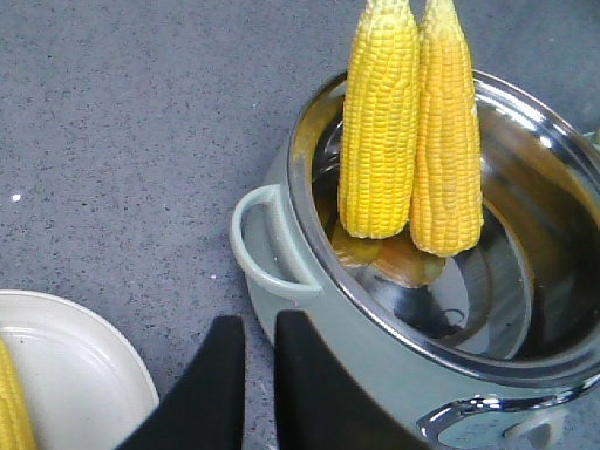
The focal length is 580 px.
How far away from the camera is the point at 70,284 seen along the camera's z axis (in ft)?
1.322

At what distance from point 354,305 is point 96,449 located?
0.601ft

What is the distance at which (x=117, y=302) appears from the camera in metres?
0.406

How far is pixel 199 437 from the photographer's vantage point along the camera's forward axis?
0.074 meters

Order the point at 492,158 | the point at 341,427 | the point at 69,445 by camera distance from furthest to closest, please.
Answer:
1. the point at 492,158
2. the point at 69,445
3. the point at 341,427

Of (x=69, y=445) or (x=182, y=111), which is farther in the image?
(x=182, y=111)

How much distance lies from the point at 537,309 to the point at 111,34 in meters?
0.441

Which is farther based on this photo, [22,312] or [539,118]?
[539,118]

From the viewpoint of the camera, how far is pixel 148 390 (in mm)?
353

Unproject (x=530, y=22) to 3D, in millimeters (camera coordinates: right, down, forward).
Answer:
(292, -259, 761)

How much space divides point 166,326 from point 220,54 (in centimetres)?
29.4

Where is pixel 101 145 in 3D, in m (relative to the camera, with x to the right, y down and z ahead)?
(-0.166, -0.066, 0.473)

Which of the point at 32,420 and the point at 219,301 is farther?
the point at 219,301

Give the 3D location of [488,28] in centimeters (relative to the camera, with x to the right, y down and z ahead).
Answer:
(23.0, -24.2, 72.8)

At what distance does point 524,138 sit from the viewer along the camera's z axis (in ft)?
1.445

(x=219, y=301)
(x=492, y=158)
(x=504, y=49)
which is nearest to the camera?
(x=219, y=301)

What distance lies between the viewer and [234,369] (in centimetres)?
9.3

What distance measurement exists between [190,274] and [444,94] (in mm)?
221

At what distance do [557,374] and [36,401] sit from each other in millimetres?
300

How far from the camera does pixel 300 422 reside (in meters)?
0.085

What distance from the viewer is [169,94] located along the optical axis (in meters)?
0.525

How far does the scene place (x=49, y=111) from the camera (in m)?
0.477

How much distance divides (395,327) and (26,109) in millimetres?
356
